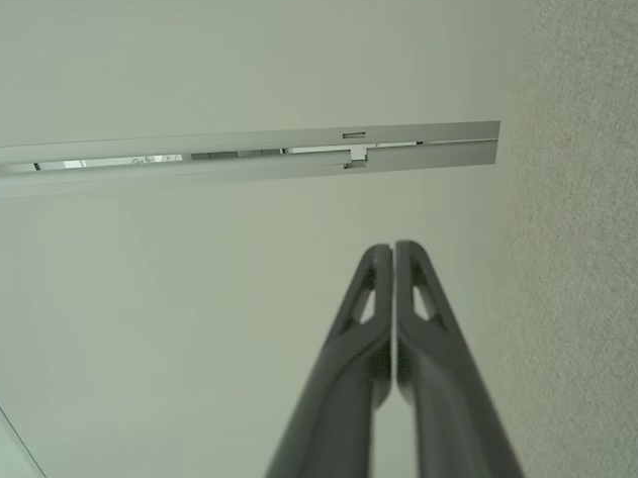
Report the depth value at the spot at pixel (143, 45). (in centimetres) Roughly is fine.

70 centimetres

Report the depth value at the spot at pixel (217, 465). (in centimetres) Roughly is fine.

122 centimetres

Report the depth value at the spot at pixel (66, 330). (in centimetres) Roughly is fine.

98 centimetres

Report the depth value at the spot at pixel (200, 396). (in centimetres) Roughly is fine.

108 centimetres

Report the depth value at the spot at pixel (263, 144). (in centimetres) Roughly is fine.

77 centimetres

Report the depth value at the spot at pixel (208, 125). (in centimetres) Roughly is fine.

76 centimetres

